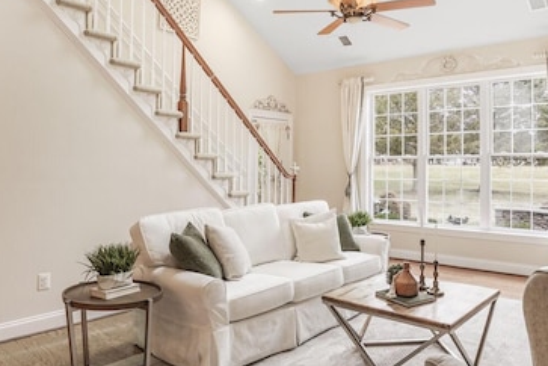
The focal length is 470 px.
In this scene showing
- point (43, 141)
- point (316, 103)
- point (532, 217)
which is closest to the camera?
point (43, 141)

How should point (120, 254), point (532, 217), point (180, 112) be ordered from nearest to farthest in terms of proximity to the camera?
point (120, 254) → point (180, 112) → point (532, 217)

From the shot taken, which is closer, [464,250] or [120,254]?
[120,254]

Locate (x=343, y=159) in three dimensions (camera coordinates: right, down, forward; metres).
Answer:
(1.08, -0.36, 7.14)

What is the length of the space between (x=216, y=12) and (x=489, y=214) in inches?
181

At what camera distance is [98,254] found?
2.89 metres

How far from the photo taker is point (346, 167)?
7.02 meters

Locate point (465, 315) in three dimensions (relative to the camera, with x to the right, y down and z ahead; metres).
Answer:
(1.09, 0.75, 2.63)

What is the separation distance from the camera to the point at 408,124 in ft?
21.5

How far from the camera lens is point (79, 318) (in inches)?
158

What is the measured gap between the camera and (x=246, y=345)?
3126 millimetres

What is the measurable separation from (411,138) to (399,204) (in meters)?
0.98

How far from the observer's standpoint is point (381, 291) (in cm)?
303

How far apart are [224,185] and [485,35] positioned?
3611 millimetres

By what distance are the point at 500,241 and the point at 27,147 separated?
511cm

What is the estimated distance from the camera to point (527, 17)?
197 inches

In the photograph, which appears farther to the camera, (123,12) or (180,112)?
(123,12)

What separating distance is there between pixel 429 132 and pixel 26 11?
482cm

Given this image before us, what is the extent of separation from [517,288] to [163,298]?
372 cm

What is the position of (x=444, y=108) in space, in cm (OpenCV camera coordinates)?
(231, -101, 615)

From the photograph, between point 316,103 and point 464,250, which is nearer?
point 464,250

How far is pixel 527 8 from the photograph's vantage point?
4.90m

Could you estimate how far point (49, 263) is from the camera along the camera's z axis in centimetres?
401
